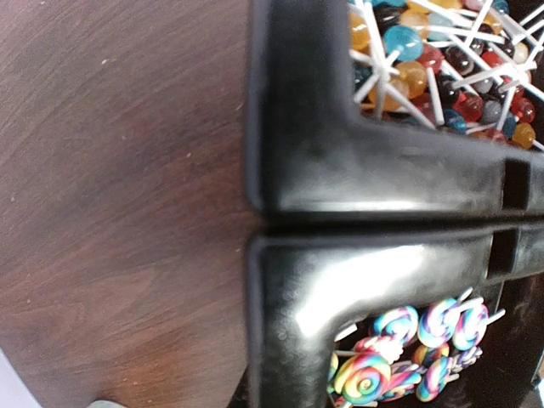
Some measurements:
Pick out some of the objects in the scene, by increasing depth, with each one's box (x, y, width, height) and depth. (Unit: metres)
round lollipop: [383, 26, 40, 39], 0.095 m
round lollipop: [395, 61, 33, 38], 0.097 m
round lollipop: [400, 9, 29, 30], 0.098 m
rainbow swirl lollipop: [333, 353, 58, 52], 0.105 m
rainbow swirl lollipop: [380, 371, 42, 31], 0.111 m
rainbow swirl lollipop: [416, 357, 43, 45], 0.112 m
rainbow swirl lollipop: [354, 336, 50, 29], 0.113 m
round lollipop: [417, 291, 66, 57], 0.114 m
rainbow swirl lollipop: [371, 306, 47, 39], 0.116 m
rainbow swirl lollipop: [452, 347, 31, 26], 0.119 m
round lollipop: [453, 304, 53, 47], 0.119 m
rainbow swirl lollipop: [411, 343, 39, 25], 0.122 m

